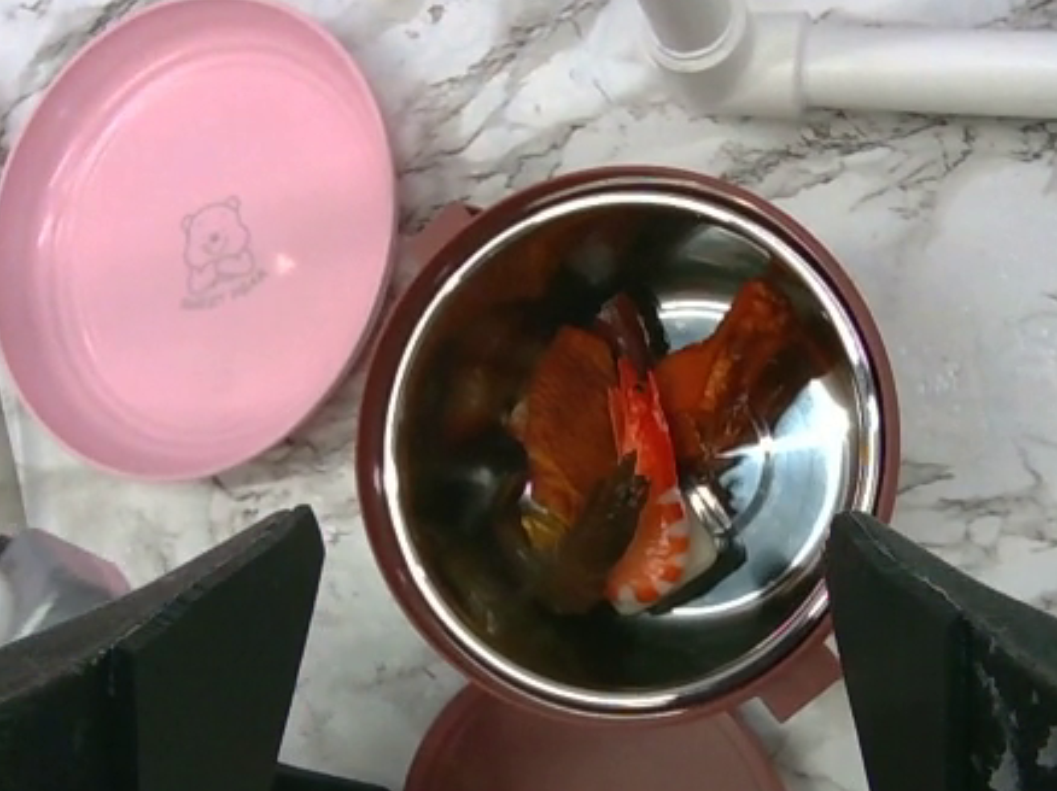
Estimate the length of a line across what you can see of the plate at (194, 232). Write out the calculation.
True size ≈ 19.7 cm
Opposite edges: (82, 457), (303, 15)
Apparent size = √((303 − 82)² + (457 − 15)²) = 494 px
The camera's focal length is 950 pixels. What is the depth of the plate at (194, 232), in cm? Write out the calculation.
Distance = focal length × true size / apparent size = 950 × 19.7 / 494 = 37.9 cm
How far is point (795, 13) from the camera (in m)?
0.31
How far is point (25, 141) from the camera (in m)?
0.41
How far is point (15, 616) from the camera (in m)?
0.20
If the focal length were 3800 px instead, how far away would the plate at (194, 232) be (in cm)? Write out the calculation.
Distance = focal length × true size / apparent size = 3800 × 19.7 / 494 = 151.5 cm
